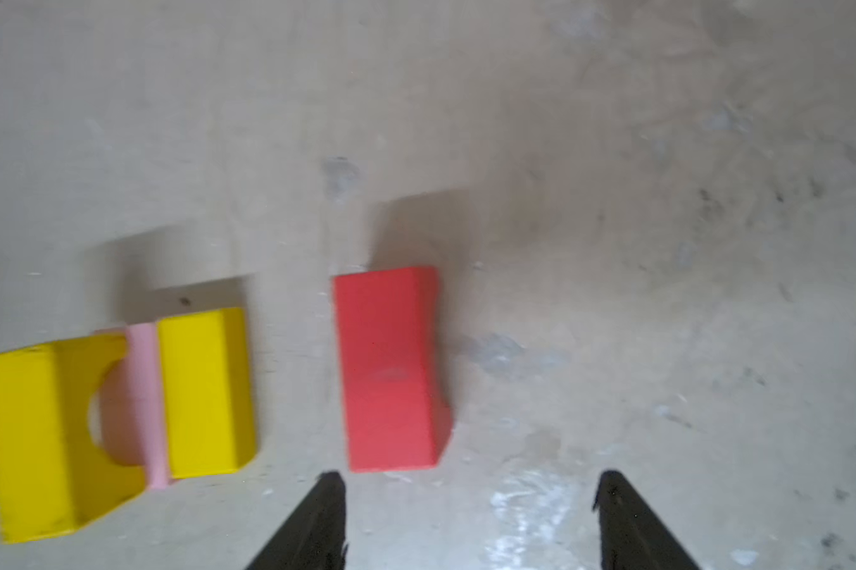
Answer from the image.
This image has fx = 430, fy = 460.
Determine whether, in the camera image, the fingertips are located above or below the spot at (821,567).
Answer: The fingertips appear above the spot at (821,567) in the camera image.
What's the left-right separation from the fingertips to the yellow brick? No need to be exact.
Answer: Something like 10 cm left.
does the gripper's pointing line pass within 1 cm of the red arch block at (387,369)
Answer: no
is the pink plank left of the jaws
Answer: yes
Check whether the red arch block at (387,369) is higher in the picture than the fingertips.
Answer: Yes.
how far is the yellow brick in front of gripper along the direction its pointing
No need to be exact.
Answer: 6 cm in the pointing direction.
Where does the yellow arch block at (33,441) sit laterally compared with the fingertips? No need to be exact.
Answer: Should be 14 cm left.
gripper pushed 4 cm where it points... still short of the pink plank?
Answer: yes
